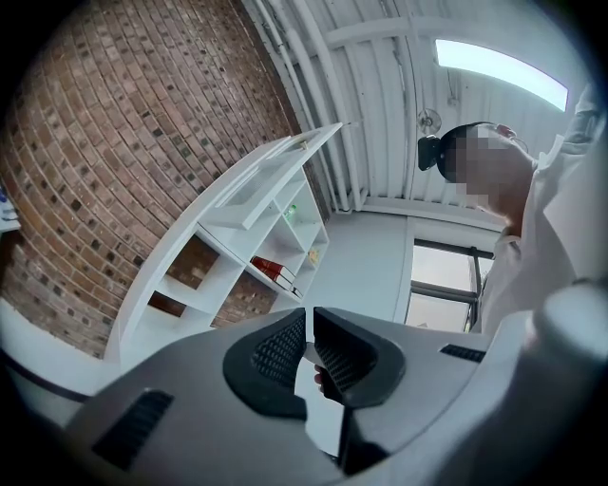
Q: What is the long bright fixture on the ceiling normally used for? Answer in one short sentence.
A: It is used to light the room.
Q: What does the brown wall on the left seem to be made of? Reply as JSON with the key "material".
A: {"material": "brick"}
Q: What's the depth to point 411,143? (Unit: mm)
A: Depth: 1128mm.
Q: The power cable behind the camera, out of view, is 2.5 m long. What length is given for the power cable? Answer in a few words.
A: 2.5 m
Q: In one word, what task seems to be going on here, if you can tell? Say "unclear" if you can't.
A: Unclear
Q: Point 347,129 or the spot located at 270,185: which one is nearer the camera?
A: The spot located at 270,185 is nearer.
